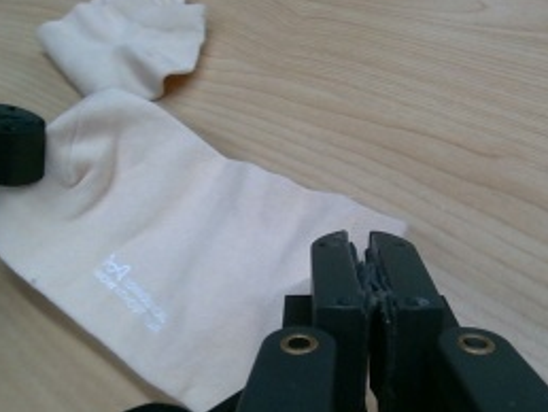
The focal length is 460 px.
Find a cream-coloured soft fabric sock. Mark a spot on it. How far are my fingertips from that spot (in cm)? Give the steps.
Where the fingertips would meet: at (358, 281), depth ~ 11.2 cm
Cream-coloured soft fabric sock: at (158, 234), depth ~ 17.3 cm
Ahead = object depth - fingertip depth = 17.3 - 11.2 = 6.1 cm
Right of the fingertips ~ -7.0 cm
Down from the fingertips ~ -1.3 cm
Distance = sqrt(ahead**2 + right**2 + down**2) = sqrt(6.1**2 + (-7.0)**2 + (-1.3)**2) = 9.4 cm
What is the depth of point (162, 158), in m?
0.184
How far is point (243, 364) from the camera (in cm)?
13.8
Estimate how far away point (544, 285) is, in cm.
15.7
